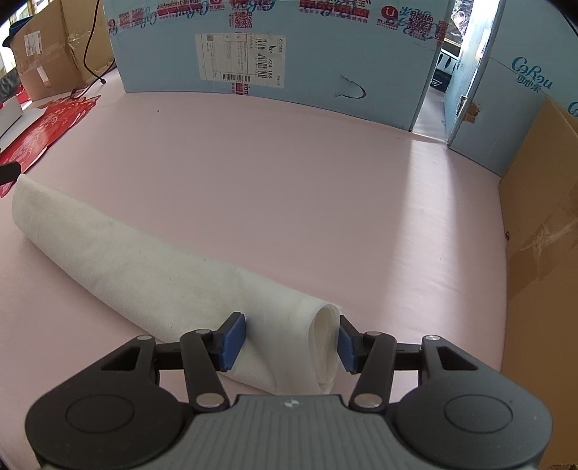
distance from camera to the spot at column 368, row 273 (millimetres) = 191
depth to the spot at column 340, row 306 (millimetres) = 178
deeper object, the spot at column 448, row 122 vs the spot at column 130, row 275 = spot at column 448, row 122
